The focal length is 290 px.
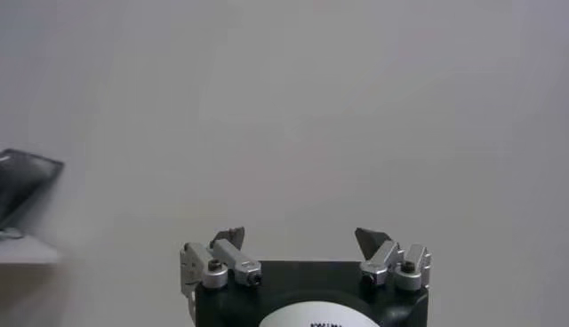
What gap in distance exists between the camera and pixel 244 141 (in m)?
0.690

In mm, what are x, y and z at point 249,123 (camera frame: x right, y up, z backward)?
(-92, 98, -699)

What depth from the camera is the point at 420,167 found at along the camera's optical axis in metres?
0.518

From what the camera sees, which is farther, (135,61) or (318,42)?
(135,61)

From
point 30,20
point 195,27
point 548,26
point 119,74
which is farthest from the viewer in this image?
point 30,20

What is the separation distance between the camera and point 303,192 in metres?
0.591

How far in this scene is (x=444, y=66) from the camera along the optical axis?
21.69 inches

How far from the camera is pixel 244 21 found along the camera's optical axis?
79.5 centimetres

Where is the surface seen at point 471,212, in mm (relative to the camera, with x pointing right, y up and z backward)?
(297, -78, -467)

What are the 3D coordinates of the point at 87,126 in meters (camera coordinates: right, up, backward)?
(-0.663, 0.126, -0.955)

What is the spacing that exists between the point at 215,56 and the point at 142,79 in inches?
10.64

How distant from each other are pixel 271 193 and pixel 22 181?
89.4 centimetres

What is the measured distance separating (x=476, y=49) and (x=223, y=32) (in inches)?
24.63

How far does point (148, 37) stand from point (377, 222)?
35.82 inches

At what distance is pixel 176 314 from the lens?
0.619 m

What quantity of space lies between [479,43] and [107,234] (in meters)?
0.968

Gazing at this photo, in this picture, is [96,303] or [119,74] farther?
[119,74]

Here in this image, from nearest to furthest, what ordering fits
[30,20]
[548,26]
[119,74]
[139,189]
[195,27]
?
[548,26]
[139,189]
[195,27]
[119,74]
[30,20]

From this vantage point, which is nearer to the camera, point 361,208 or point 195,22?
point 361,208

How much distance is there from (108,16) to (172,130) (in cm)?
64.3

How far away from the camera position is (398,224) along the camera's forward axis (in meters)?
0.504

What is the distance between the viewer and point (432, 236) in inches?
18.81

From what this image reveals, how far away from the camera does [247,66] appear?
2.464ft
